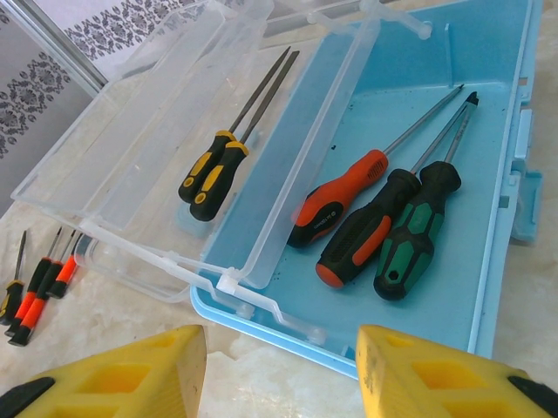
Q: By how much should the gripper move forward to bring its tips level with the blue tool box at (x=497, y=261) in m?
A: 0.050 m
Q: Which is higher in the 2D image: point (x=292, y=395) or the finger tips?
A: the finger tips
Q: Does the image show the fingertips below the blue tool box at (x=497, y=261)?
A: yes
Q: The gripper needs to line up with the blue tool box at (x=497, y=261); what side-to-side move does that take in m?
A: 0.091 m to the right
